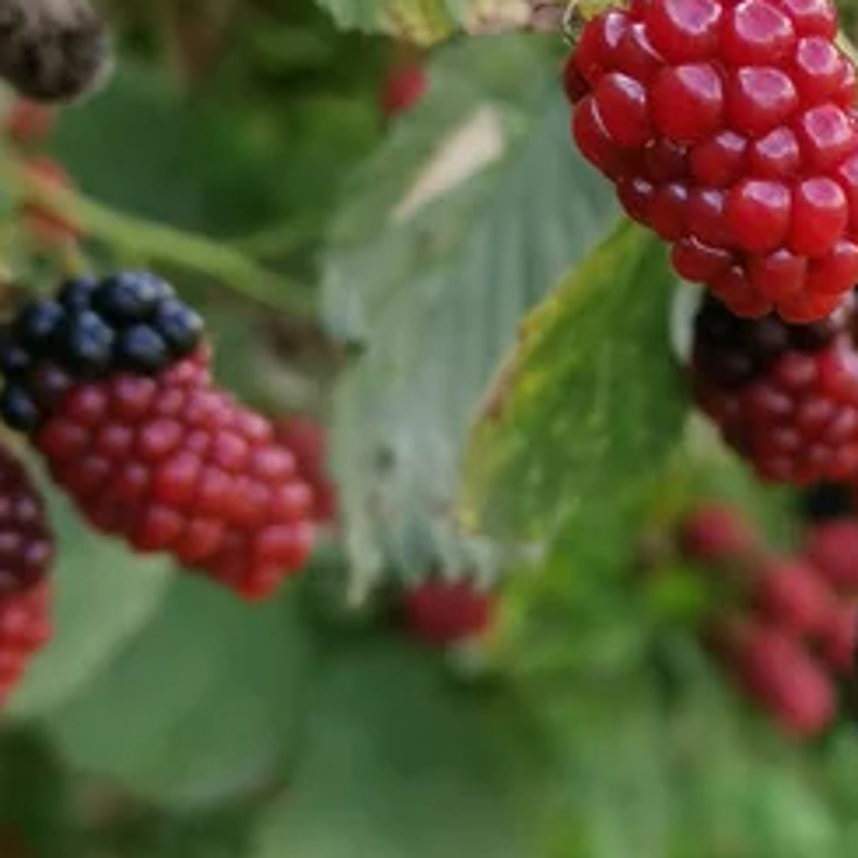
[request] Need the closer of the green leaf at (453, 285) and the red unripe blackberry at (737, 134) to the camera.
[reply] The red unripe blackberry
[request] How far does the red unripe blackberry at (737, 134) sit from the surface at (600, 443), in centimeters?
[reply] 7.8 centimeters
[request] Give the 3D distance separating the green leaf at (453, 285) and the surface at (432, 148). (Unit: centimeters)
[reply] 1.3 centimeters
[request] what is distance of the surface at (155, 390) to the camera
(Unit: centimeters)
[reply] 23.4 centimeters
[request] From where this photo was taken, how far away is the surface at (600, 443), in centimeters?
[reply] 25.9 centimeters
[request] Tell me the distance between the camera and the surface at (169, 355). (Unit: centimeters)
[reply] 23.7 centimeters
